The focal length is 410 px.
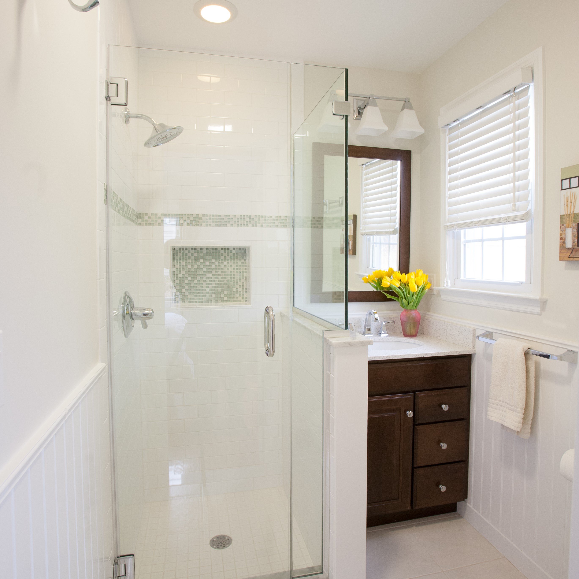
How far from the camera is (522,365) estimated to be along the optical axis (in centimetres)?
176

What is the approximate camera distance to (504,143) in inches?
79.2

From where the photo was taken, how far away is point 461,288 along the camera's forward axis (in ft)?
7.72

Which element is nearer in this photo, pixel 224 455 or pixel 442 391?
pixel 224 455

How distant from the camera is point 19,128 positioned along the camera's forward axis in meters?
0.73

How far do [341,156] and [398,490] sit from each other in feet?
5.44

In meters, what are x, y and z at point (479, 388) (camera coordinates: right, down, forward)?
(0.98, 0.51, 2.11)

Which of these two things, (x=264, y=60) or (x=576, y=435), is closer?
(x=576, y=435)

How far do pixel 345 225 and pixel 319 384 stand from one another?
648 millimetres

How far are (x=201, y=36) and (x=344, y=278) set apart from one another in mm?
1656

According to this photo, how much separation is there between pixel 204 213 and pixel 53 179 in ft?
2.73

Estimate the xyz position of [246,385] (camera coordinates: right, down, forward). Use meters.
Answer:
(-0.19, 0.43, 1.84)

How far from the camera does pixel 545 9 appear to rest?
1.75 meters

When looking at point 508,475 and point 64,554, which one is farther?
point 508,475

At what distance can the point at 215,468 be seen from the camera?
5.84ft

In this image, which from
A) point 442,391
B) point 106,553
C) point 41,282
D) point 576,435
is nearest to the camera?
point 576,435

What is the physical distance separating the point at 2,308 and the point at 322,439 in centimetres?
129

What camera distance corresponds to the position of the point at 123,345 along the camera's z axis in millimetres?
1621

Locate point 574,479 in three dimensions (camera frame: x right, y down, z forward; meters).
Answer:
(0.45, 0.30, 0.64)

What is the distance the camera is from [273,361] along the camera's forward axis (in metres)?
1.85

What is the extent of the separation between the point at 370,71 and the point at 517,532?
8.77 ft

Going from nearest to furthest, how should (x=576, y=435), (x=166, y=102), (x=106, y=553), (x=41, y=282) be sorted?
1. (x=576, y=435)
2. (x=41, y=282)
3. (x=106, y=553)
4. (x=166, y=102)

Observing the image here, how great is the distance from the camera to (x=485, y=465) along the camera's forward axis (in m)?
2.05
